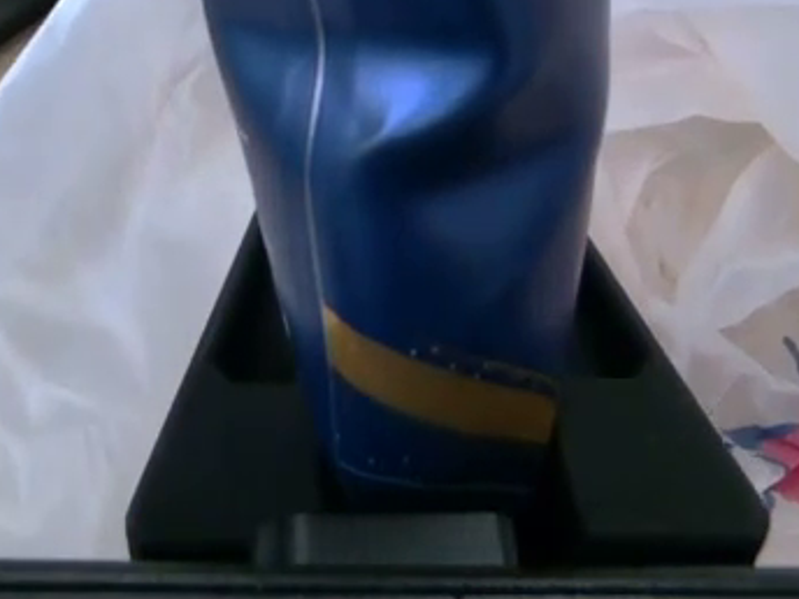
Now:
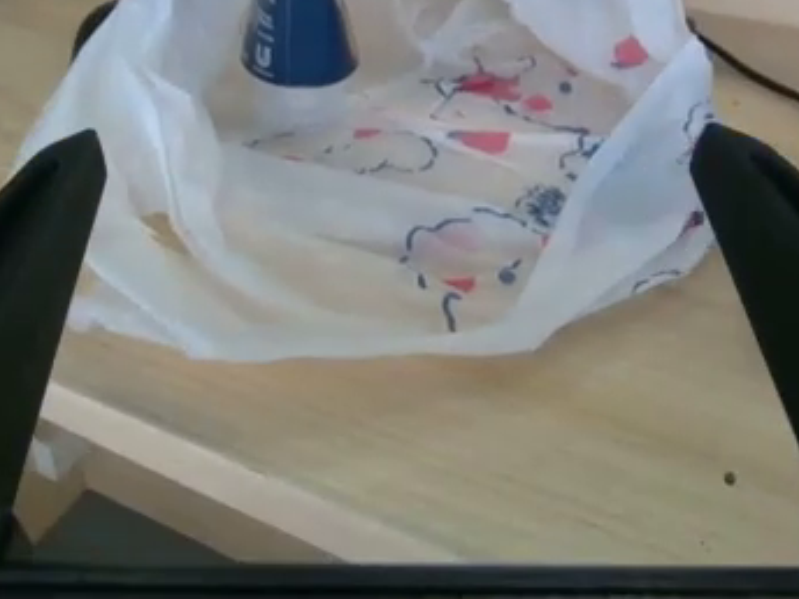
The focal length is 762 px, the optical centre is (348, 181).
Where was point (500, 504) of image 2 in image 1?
out of view
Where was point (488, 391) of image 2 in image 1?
out of view
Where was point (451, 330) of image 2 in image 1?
out of view
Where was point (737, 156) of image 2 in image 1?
on the gripper
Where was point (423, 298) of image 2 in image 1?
out of view
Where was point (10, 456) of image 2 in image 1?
on the gripper
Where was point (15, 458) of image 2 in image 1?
on the gripper
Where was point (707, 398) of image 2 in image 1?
out of view
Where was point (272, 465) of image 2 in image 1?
out of view
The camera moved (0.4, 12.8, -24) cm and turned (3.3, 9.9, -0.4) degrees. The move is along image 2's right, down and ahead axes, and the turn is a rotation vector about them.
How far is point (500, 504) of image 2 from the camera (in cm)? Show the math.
In image 1: out of view, so can't triangulate
Depth by eye ≈ 20.3 cm
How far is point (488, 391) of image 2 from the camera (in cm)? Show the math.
In image 1: out of view, so can't triangulate
Depth by eye ≈ 23.4 cm
